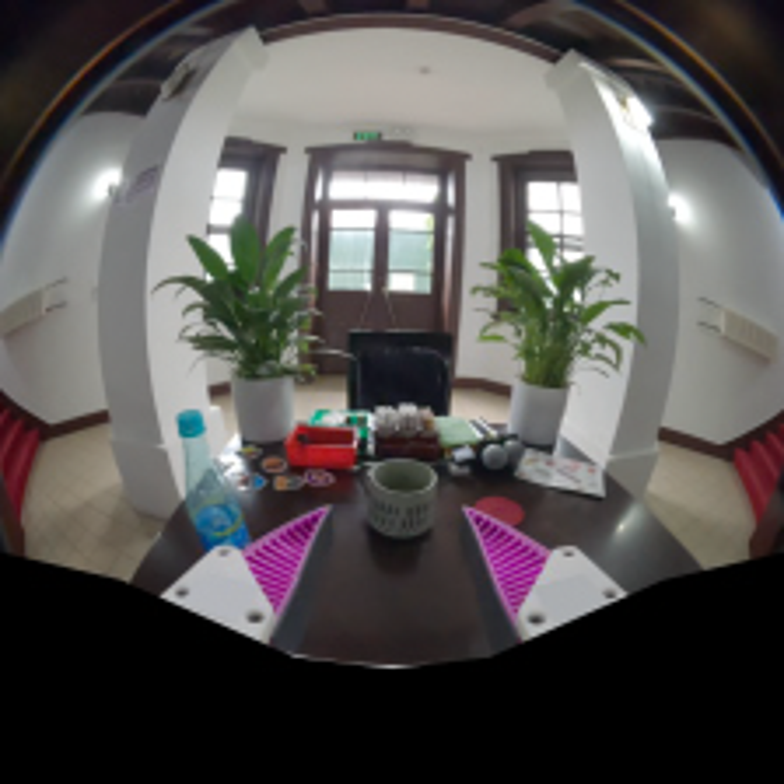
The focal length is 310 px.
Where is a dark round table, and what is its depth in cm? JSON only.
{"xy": [386, 596], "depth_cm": 31.7}
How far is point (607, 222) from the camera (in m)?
1.00
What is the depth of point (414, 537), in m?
0.42
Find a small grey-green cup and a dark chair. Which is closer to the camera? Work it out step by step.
Small grey-green cup: pixel (404, 498), depth: about 38.2 cm
Dark chair: pixel (400, 372), depth: about 113.4 cm
Comparison: 38.2 < 113.4
Closer: small grey-green cup
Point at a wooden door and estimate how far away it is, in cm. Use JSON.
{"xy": [379, 246], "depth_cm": 340.9}
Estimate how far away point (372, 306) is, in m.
3.65
